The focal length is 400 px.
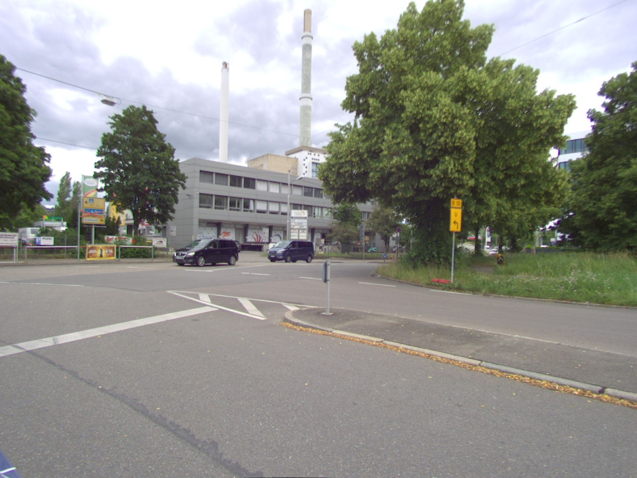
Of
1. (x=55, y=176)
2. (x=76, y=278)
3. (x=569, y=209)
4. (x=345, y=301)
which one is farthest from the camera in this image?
(x=569, y=209)

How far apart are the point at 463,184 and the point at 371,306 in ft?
28.4

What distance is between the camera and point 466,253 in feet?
63.5

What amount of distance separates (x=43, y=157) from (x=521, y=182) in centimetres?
2822

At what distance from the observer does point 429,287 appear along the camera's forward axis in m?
16.3

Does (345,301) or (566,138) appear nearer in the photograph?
(345,301)

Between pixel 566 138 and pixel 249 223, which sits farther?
pixel 249 223

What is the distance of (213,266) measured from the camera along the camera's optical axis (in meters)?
24.2

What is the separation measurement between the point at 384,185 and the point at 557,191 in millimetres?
7459

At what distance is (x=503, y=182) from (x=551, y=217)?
3507 cm

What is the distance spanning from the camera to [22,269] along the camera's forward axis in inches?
720

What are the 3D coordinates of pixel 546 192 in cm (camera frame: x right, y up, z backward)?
(931, 185, -1698)

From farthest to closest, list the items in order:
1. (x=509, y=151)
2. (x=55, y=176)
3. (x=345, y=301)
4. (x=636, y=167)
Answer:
(x=636, y=167) > (x=55, y=176) > (x=509, y=151) > (x=345, y=301)

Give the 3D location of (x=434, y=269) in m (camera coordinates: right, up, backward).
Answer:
(5.28, -1.34, -18.73)

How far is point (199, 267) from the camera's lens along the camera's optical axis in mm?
21773

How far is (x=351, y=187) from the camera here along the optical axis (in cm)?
2266

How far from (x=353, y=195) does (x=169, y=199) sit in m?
15.6

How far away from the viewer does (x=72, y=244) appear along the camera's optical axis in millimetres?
25670

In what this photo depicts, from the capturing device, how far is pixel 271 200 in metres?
62.9

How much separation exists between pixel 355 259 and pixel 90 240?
3275 centimetres

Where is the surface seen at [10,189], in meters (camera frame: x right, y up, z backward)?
(-22.16, 3.44, -27.12)

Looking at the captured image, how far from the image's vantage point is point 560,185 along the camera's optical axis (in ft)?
54.5

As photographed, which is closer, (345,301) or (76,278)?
(345,301)
